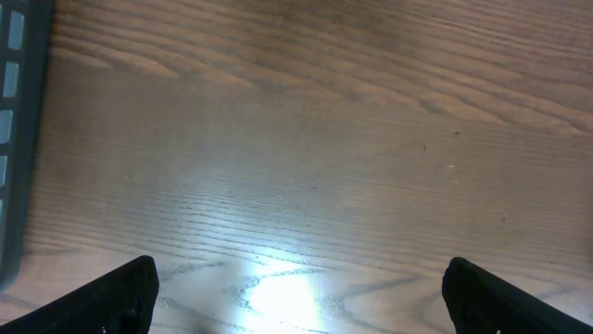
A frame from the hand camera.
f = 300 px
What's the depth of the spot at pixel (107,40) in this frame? 27.4 centimetres
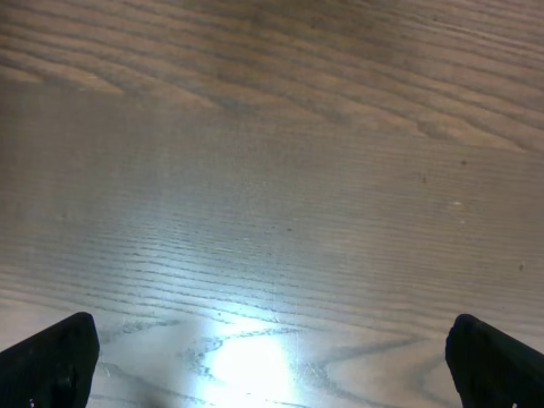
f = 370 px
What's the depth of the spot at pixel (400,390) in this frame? 34.6 centimetres
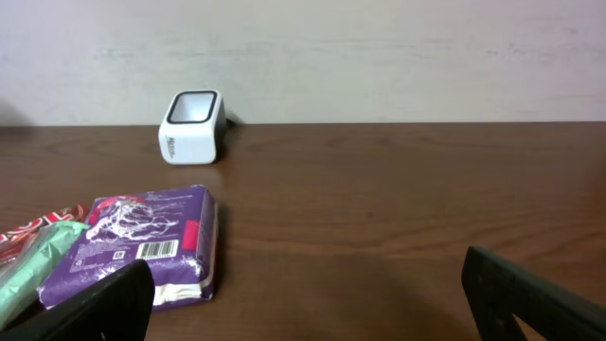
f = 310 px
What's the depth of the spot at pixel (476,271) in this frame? 8.8 centimetres
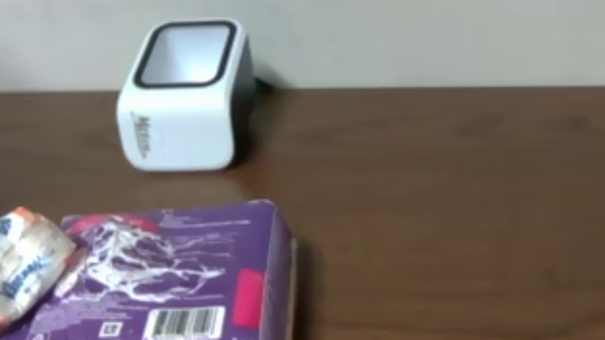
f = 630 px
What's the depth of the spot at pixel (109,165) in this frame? 54.5 centimetres
